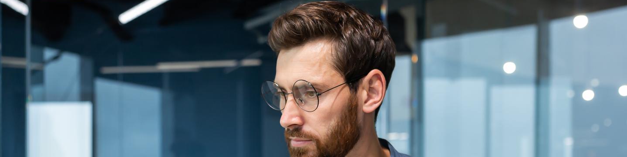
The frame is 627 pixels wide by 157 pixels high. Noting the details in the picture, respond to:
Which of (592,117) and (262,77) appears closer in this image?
(592,117)

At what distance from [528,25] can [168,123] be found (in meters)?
2.29

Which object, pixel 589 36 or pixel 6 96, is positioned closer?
pixel 589 36

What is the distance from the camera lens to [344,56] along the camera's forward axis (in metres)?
1.34

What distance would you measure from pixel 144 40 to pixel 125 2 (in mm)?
279

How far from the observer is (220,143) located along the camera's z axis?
4.12 meters

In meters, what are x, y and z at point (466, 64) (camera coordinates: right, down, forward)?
(0.89, -0.08, 3.74)

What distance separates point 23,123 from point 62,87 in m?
0.38

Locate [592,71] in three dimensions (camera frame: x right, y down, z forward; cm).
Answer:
(149, -4, 346)

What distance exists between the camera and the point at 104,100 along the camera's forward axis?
4104 mm

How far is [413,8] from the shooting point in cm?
384

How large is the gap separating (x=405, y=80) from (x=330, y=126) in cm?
250

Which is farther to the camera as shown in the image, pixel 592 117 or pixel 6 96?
pixel 6 96

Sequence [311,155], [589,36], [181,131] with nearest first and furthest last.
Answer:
1. [311,155]
2. [589,36]
3. [181,131]

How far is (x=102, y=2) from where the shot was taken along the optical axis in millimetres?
4112

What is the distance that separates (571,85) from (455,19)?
0.74 metres

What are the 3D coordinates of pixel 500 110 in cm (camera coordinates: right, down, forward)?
(106, 18, 365)

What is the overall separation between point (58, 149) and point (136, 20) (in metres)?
0.97

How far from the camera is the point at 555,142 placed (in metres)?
3.54

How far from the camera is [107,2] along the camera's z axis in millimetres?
4118

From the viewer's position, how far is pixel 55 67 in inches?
158

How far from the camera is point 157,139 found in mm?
4102

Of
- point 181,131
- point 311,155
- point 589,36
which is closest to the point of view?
point 311,155
